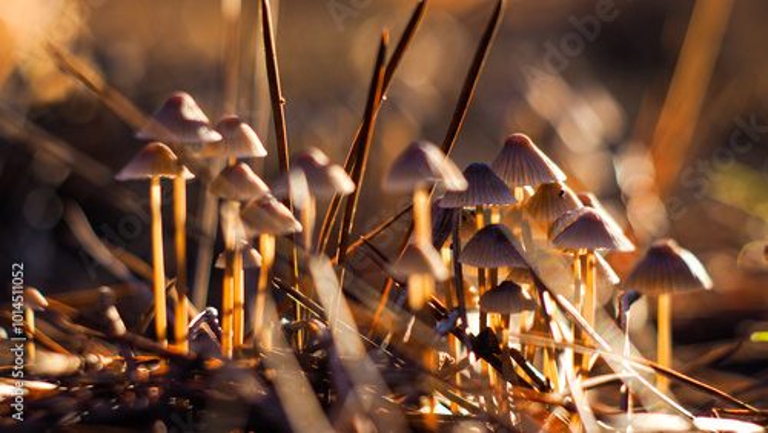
Question: the mushroom stem at (182, 261) how wide
Answer: 0.2 cm.

Question: Which item takes up more length in the real world, the cluster of mushrooms or the mushroom stem at (182, 261)?
Answer: The cluster of mushrooms.

Question: What's the overall length of the tiny mushroom at (178, 135)?
Answer: 4.9 cm.

Question: Tell me how far into the scene the thin stalk at (361, 163) sits, measured from the camera.
Answer: 19.1 cm.

